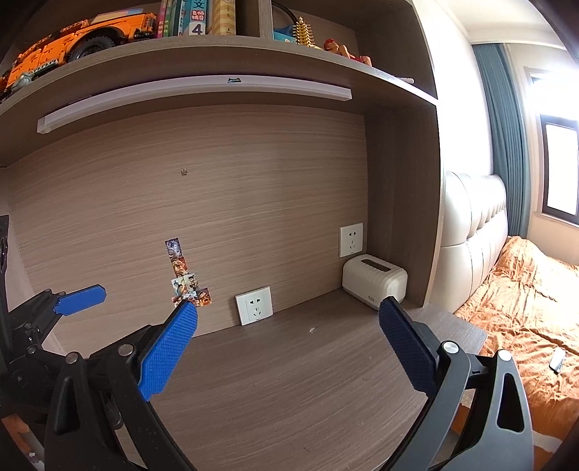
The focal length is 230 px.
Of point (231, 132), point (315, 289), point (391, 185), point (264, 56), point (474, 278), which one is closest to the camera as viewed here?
point (264, 56)

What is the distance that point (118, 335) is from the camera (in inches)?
14.33

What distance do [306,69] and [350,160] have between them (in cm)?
33.8

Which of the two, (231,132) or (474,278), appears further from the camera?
(474,278)

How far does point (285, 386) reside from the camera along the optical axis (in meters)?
0.331

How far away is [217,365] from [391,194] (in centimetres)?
56.6

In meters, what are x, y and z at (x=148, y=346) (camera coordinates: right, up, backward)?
(-0.054, -0.043, -0.067)

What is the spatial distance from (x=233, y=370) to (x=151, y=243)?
291 mm

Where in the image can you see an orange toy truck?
(68,35)

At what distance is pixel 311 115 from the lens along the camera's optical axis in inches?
18.56

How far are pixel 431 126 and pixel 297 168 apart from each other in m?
0.324

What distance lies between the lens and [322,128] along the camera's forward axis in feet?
1.617

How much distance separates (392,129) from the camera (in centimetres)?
47.7

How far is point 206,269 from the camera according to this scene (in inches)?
17.39

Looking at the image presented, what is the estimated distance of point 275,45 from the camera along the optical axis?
0.599 ft

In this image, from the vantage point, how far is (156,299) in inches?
15.74

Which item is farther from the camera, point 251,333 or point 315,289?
point 315,289

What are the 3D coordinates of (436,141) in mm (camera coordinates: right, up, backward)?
(318, 205, -382)
